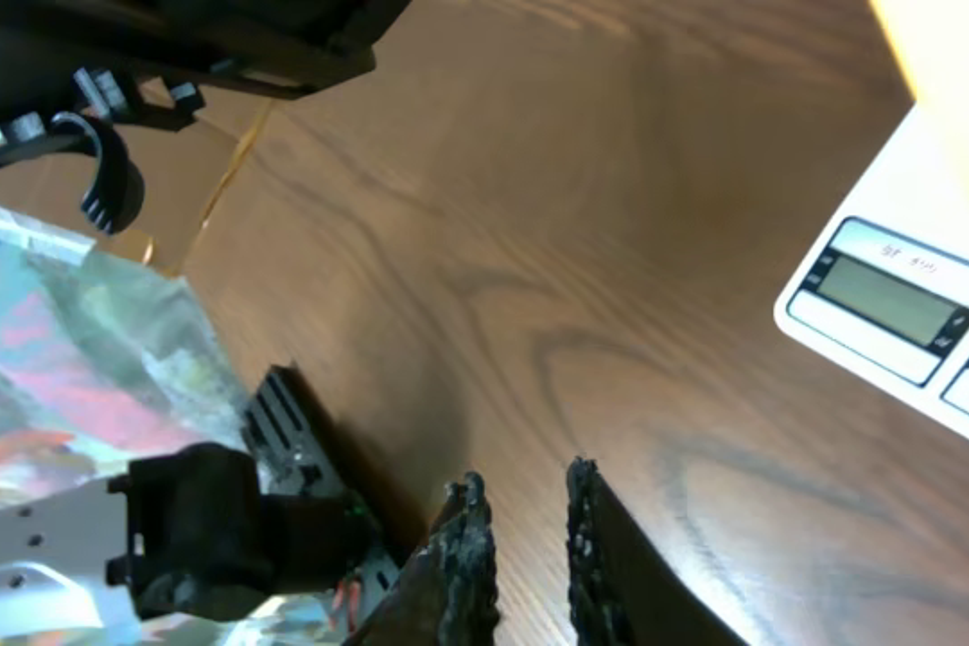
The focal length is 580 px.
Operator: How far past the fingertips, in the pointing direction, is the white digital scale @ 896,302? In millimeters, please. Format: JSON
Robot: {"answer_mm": 164}
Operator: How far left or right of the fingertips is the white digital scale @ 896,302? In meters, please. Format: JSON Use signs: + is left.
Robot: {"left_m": -0.169}
